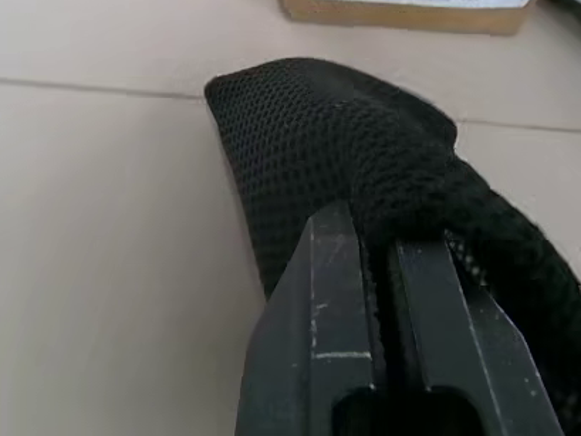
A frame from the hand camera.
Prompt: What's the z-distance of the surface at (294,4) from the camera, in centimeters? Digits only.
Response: 24

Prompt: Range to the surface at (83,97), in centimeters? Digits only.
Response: 18

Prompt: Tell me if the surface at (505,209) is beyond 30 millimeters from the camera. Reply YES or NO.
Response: YES

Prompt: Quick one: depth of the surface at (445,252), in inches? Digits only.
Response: 3

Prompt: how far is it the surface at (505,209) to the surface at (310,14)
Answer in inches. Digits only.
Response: 7

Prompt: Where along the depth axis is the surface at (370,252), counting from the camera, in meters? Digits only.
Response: 0.07

